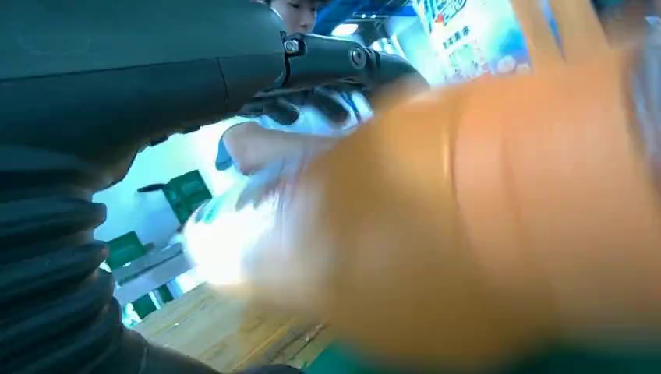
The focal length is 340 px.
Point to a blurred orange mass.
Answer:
[499,227]

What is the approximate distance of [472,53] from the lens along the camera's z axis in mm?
259

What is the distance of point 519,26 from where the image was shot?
0.23 m

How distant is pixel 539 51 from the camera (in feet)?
0.78
